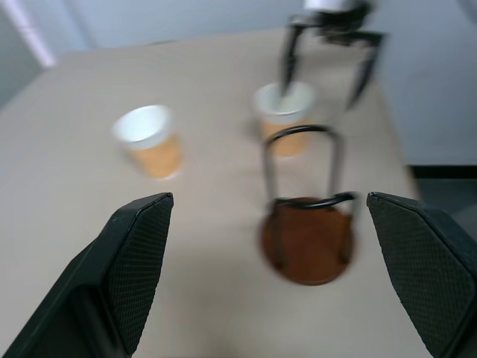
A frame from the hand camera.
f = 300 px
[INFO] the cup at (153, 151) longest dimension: 4 inches
